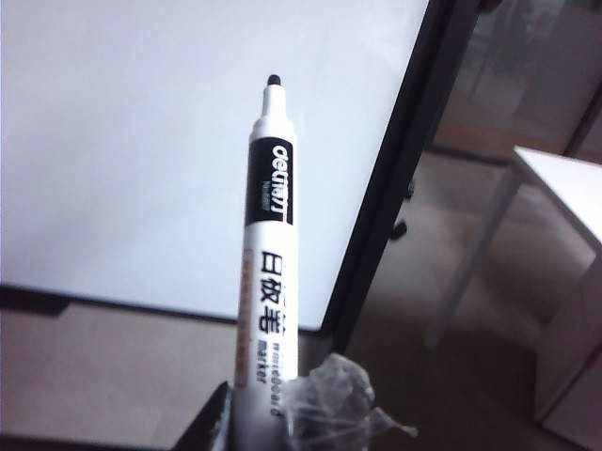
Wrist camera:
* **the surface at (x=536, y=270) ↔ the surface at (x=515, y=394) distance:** 0.89 meters
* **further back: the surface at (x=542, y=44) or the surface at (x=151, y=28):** The surface at (x=542, y=44)
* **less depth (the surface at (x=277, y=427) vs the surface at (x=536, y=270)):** The surface at (x=277, y=427)
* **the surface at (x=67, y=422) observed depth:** 1.09 meters
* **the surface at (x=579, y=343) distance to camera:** 1.32 meters
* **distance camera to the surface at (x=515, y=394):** 1.49 meters
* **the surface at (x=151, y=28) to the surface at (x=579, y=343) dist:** 1.46 meters
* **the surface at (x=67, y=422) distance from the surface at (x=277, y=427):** 1.27 meters
